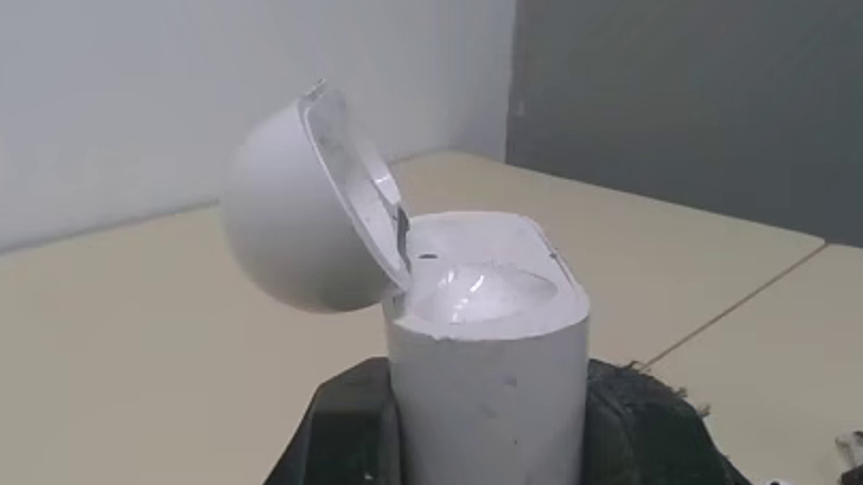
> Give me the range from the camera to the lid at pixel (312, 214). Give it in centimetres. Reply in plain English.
The lid at pixel (312, 214) is at a depth of 8.0 centimetres.
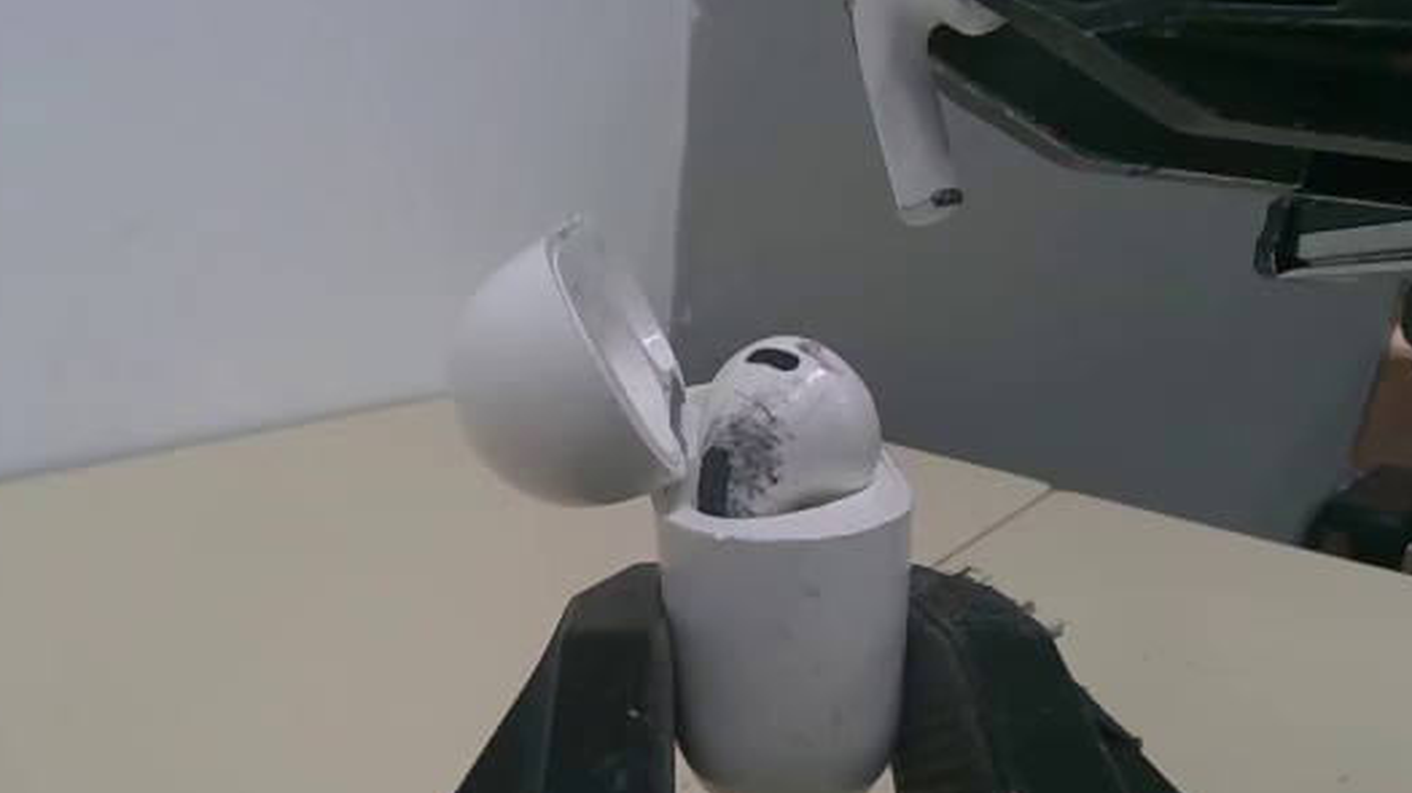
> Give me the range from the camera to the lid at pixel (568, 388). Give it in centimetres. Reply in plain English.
The lid at pixel (568, 388) is at a depth of 7.5 centimetres.
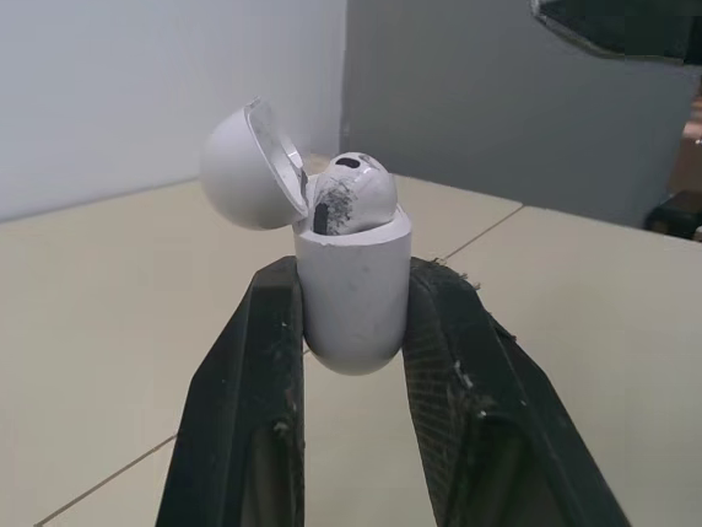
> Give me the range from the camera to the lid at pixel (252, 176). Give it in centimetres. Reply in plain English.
The lid at pixel (252, 176) is at a depth of 7.5 centimetres.
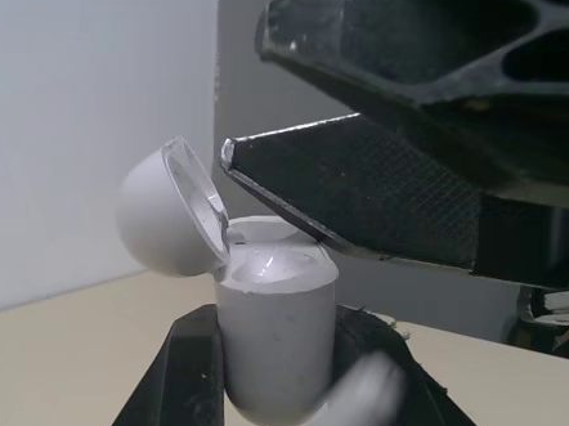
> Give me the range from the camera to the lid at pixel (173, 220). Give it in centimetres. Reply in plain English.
The lid at pixel (173, 220) is at a depth of 7.8 centimetres.
